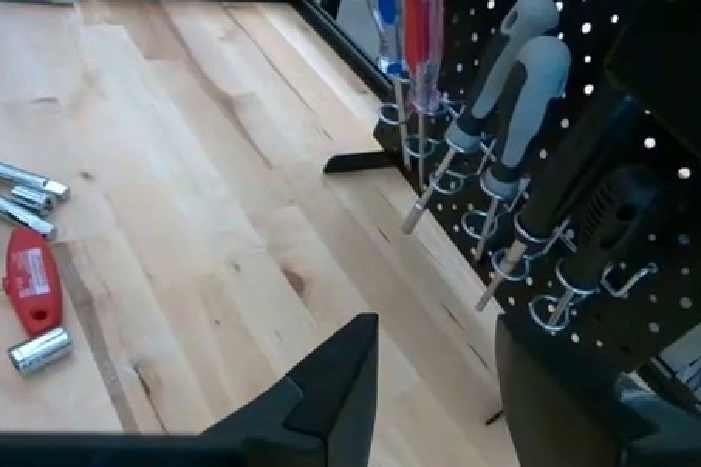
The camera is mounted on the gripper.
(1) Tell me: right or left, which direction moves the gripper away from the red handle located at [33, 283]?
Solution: right
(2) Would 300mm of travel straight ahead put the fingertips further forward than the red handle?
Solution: yes
